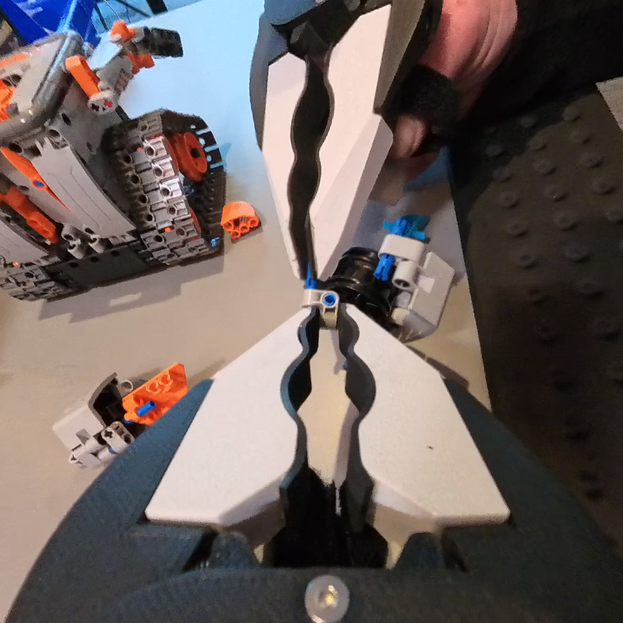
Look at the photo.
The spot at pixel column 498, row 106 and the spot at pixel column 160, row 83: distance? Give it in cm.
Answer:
38.7 centimeters
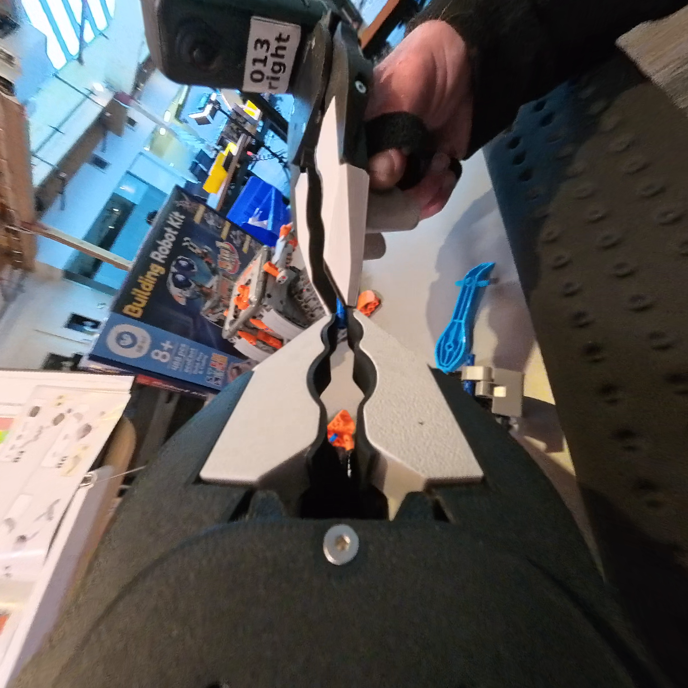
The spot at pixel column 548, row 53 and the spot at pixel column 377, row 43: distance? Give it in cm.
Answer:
149.3 centimeters
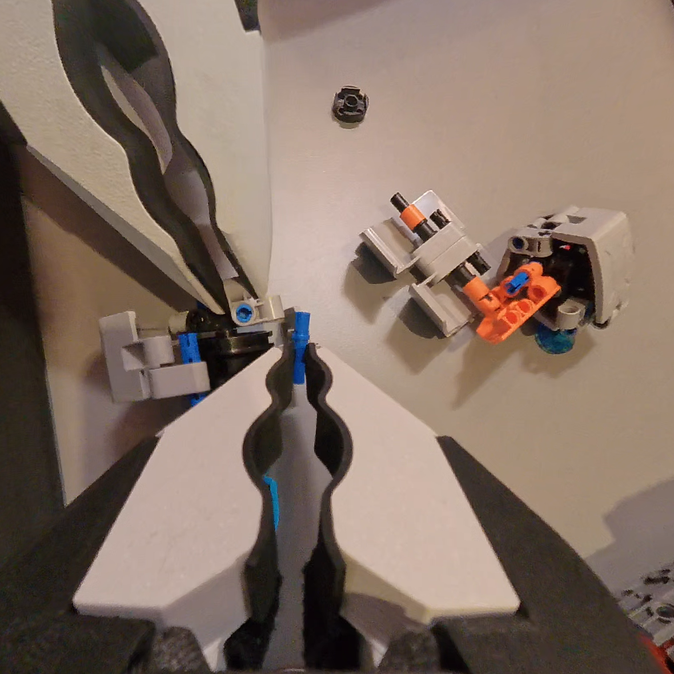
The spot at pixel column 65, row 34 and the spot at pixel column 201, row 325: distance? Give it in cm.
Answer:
7.7 centimeters
